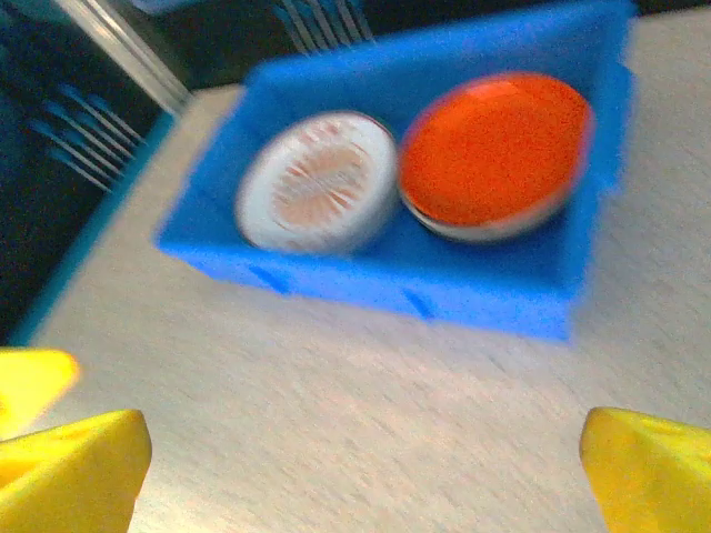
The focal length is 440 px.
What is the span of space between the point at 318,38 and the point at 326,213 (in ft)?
0.99

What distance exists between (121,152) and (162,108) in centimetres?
11.6

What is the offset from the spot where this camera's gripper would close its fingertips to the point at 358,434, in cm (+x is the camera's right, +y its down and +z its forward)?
(0.0, 8.9, 23.5)

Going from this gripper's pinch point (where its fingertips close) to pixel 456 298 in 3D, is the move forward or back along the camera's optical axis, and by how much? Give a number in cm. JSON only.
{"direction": "forward", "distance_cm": 15.7}

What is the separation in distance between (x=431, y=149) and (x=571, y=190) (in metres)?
0.12

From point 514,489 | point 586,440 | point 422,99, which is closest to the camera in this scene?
point 586,440

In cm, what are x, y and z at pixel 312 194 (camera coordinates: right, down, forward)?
(-4.4, -7.5, 43.2)

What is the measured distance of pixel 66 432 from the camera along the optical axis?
8.0 centimetres

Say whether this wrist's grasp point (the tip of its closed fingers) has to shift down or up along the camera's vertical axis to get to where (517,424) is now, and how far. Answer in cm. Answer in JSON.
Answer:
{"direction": "down", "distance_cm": 6.7}

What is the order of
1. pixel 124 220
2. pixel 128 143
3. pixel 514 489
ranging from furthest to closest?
pixel 128 143 > pixel 124 220 > pixel 514 489

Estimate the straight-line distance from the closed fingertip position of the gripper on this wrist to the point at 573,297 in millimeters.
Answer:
161

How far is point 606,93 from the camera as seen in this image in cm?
26.1

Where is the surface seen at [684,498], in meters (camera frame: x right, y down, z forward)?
(0.050, 0.034, 0.065)

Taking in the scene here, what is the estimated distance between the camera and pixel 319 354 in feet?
1.24

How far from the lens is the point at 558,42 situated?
0.33m

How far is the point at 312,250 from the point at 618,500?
1.097 feet

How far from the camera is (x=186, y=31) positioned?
2.145 ft

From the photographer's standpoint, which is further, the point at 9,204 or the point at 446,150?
the point at 9,204

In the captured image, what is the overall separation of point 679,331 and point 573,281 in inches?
4.50

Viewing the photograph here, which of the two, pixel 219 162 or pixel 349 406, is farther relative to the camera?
pixel 219 162

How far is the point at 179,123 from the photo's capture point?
73.1 centimetres

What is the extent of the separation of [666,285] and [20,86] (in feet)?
2.63

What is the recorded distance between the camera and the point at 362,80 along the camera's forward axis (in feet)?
1.42

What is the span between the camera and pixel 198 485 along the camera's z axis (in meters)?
0.37

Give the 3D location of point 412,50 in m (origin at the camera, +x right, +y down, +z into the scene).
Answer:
(0.049, -0.196, 0.383)

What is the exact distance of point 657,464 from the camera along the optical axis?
0.232 feet

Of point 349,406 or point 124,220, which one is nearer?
point 349,406
